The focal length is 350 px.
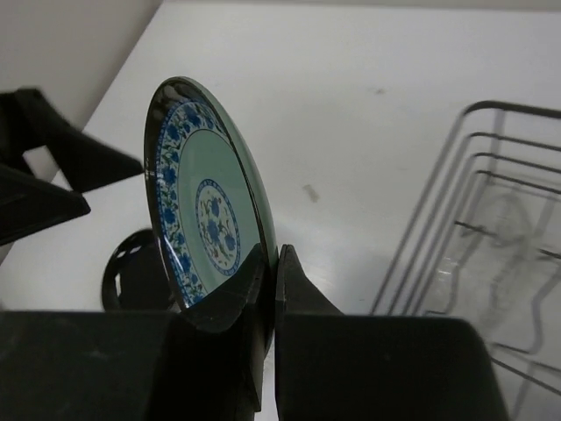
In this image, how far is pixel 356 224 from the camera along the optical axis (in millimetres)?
411

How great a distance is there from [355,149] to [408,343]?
431 millimetres

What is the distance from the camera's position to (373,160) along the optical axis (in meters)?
0.432

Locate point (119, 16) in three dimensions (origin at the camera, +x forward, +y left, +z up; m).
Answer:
(0.723, 0.359, 0.408)

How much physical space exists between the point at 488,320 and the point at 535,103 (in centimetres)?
24.6

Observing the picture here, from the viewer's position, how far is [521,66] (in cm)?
40.0

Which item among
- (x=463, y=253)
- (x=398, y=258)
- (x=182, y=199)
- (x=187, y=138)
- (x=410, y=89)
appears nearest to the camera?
(x=187, y=138)

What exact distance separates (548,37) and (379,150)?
232 millimetres

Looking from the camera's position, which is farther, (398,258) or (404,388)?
(398,258)

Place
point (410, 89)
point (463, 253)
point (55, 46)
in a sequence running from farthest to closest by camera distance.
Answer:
point (55, 46) → point (410, 89) → point (463, 253)

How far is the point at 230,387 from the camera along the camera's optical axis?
61mm

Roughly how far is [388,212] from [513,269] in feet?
0.443

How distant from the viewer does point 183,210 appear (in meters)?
0.212

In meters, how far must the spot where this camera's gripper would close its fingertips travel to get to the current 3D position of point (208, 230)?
0.064

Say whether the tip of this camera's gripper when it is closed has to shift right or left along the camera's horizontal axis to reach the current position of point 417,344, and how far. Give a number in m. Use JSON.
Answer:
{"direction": "right", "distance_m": 0.018}

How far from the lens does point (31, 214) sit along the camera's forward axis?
21.9 centimetres

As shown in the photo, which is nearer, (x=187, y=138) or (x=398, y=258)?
(x=187, y=138)

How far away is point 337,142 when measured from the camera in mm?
461

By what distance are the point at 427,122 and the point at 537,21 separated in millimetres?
177

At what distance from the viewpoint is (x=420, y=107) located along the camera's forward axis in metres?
0.432

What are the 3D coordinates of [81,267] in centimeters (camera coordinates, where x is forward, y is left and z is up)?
(56.9, 34.4, -10.0)

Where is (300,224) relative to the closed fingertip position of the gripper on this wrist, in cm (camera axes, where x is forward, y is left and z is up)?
(29.1, -2.1, -0.3)

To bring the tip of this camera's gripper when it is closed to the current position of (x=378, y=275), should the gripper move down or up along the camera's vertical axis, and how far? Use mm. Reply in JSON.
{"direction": "down", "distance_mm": 56}

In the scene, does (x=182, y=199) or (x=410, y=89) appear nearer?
(x=182, y=199)

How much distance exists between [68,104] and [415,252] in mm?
717

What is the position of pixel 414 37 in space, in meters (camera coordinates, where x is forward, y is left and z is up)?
(0.472, -0.174, 0.236)

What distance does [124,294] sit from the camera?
506 mm
